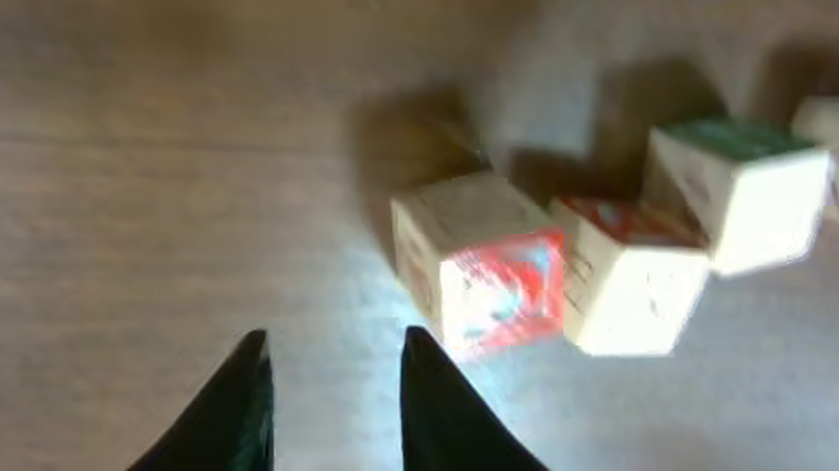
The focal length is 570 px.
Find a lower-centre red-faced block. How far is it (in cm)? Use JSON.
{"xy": [477, 236], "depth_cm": 12.6}
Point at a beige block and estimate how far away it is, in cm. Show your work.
Pixel: (637, 267)
Opposite edges: (629, 204), (629, 354)
Apparent size = 354 - 204 = 150 px
Real size: about 4.0 cm
Distance from the camera = focal length * real size / apparent size = 570 * 4.0 / 150 = 15.2 cm
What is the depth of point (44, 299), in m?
0.133
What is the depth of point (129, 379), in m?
0.148
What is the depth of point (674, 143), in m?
0.155
